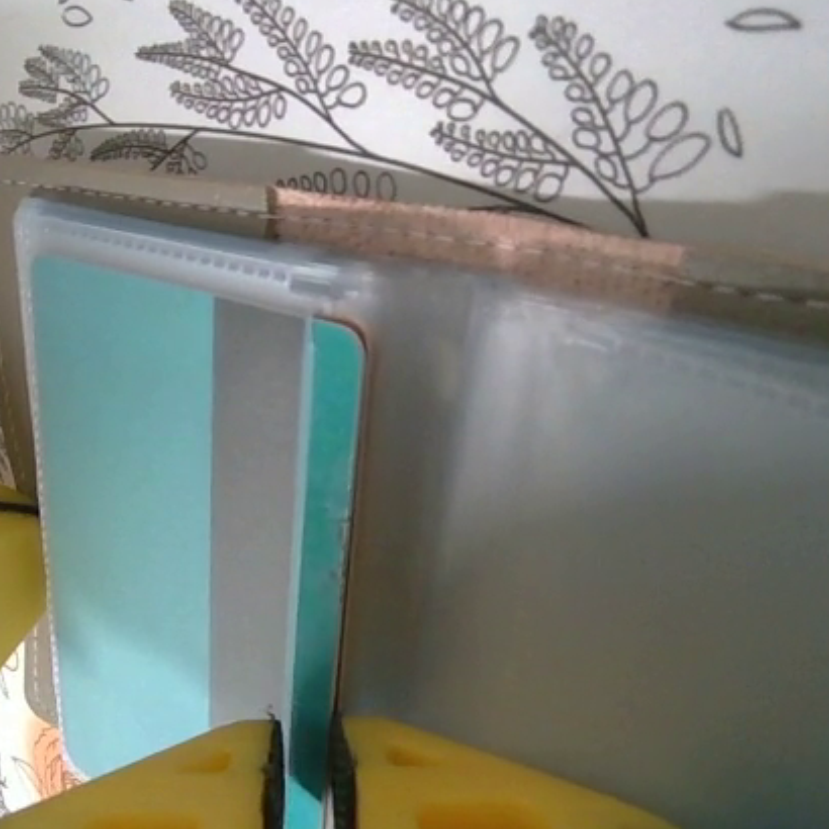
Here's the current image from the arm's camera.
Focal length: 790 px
Starting a slow upward pan at the bottom of the picture, which would a viewer see before the other: the teal credit card at column 132, row 512 or the brownish strip at column 474, row 247?

the teal credit card

Quick one: tapping the brownish strip at column 474, row 247 to move it nearer the teal credit card at column 132, row 512. right or left side, as seen in the image?

right

Were the teal credit card at column 132, row 512 exchanged with an item placed at the very middle of the picture, in which direction, left or right, would the teal credit card at column 132, row 512 be carried?

right

If objects in the photo were listed from top to bottom, which of the brownish strip at column 474, row 247 or the teal credit card at column 132, row 512 would come earlier?

the brownish strip

